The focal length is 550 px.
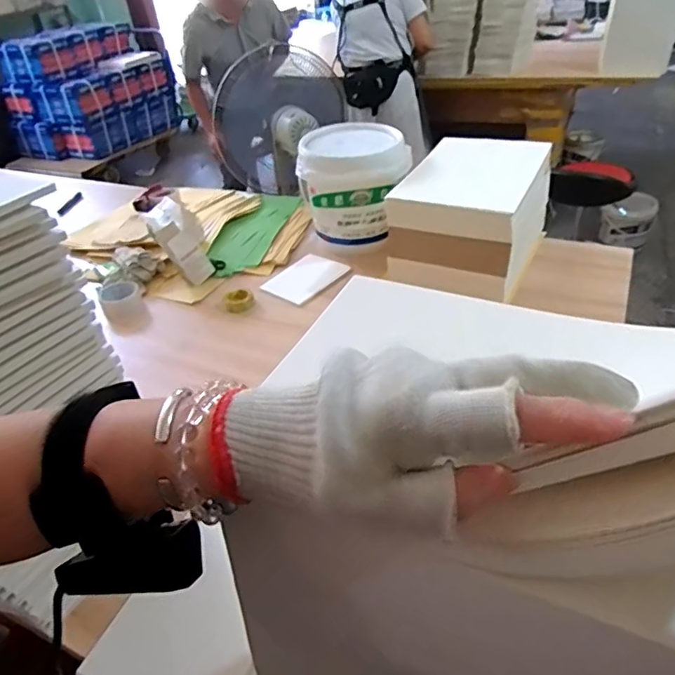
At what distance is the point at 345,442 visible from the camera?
0.694 ft

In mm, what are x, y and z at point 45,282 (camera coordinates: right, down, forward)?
(-307, -58, 581)

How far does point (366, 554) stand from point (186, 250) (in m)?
1.133

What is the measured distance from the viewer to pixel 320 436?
8.57 inches

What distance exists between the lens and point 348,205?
1293 mm

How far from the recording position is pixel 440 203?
109.7 cm

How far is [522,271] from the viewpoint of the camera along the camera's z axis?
1.315 m

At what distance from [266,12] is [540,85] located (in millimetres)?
1302

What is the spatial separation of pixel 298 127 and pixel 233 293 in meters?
0.599

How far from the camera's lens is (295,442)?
226 millimetres

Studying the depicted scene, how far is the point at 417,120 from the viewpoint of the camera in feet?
8.386

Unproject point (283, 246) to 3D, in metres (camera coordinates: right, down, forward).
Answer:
(-0.140, -0.236, 1.435)

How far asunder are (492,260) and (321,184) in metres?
0.462

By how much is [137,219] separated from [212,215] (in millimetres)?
246

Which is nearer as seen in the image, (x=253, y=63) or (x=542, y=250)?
(x=542, y=250)

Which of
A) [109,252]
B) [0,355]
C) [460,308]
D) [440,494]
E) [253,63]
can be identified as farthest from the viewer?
[253,63]

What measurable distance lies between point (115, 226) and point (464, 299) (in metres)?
1.480

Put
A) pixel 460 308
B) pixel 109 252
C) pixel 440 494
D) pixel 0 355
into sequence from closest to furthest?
pixel 440 494 < pixel 460 308 < pixel 0 355 < pixel 109 252

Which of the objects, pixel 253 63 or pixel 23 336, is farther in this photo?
pixel 253 63

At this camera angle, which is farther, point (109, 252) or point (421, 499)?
point (109, 252)

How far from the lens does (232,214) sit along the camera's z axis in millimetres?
1582

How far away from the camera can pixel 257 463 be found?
232mm

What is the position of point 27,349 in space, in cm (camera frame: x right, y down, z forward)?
(-33.3, 1.3, 59.1)
